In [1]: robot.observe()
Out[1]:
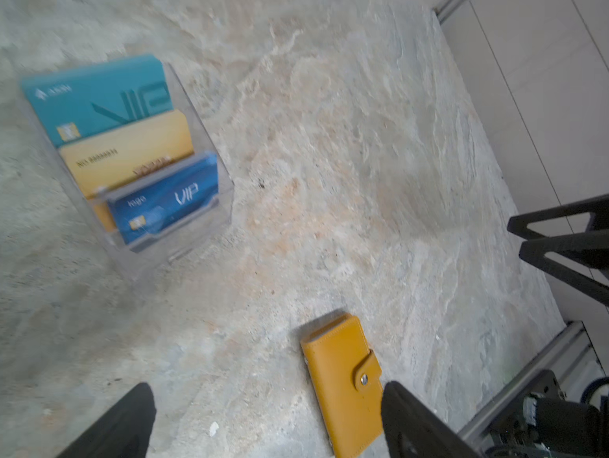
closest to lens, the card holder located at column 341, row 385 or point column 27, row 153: point column 27, row 153
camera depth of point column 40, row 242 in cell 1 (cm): 16.8
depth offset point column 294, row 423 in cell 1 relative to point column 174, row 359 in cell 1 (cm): 4.2
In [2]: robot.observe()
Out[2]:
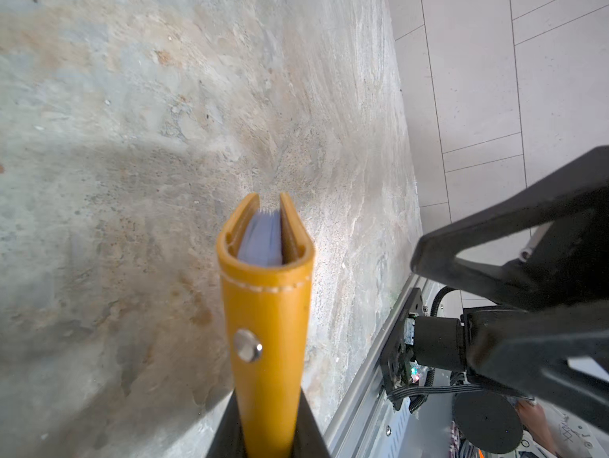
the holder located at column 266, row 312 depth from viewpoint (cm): 4.8
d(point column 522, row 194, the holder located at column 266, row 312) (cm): 10.4
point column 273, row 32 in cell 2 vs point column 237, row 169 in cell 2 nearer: point column 237, row 169 in cell 2
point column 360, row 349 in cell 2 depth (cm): 28.7
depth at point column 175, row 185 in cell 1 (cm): 19.2
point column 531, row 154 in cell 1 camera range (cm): 66.6
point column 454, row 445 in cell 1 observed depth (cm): 6.6
